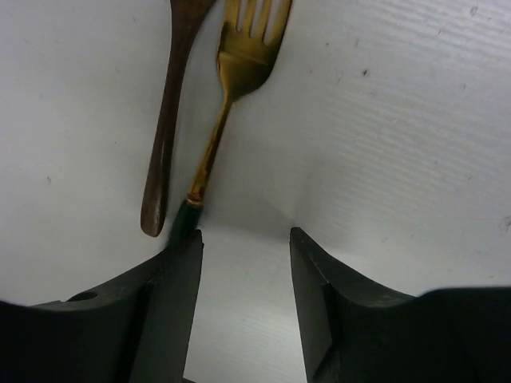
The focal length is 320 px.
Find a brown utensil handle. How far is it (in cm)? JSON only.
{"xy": [153, 211], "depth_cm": 15.8}
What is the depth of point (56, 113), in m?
0.150
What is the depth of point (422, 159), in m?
0.128
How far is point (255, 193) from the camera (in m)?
0.148
